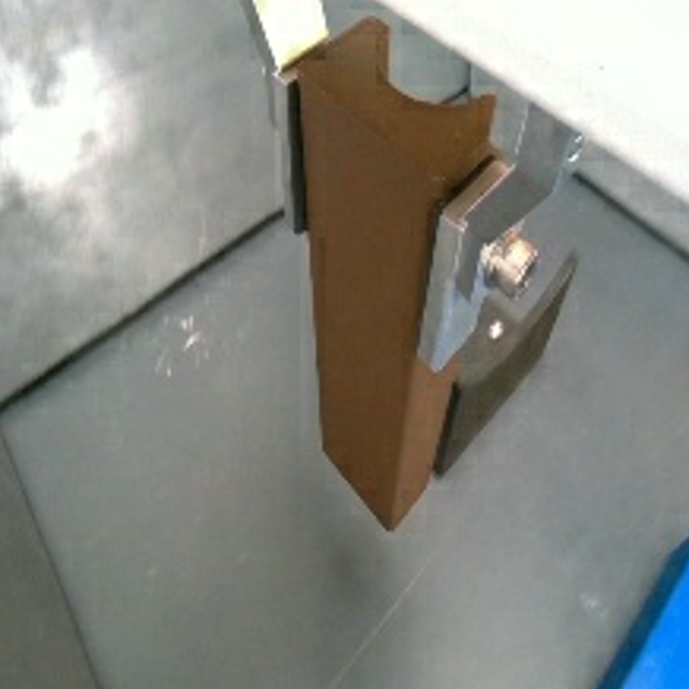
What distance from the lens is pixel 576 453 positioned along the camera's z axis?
13.09 inches

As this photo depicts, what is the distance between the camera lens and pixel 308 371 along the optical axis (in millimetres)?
363

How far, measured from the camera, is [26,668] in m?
0.231

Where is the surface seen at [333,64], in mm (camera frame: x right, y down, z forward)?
(-3, -57, 135)

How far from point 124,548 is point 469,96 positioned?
0.487 m

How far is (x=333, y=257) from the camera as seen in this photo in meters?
0.161

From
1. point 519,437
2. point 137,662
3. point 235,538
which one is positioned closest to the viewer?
point 137,662

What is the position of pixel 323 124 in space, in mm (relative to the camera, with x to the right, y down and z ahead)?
(-5, -43, 132)

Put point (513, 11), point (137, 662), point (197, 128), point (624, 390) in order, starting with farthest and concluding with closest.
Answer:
1. point (197, 128)
2. point (624, 390)
3. point (137, 662)
4. point (513, 11)

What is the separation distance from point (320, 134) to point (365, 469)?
0.116 metres

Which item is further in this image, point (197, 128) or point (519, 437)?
point (197, 128)

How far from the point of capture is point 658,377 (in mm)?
366

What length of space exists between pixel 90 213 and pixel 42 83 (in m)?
0.074

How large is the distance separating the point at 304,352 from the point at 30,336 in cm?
19.4

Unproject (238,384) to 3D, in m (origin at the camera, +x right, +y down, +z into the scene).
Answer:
(-0.076, 0.022, 0.356)

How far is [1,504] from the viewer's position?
11.22 inches

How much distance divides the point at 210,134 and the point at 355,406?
0.287m

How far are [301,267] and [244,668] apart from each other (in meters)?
0.240

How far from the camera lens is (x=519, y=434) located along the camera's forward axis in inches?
13.34

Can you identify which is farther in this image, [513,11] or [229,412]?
[229,412]

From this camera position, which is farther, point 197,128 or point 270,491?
point 197,128

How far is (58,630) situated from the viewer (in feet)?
0.835

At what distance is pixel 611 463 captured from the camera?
0.329 meters
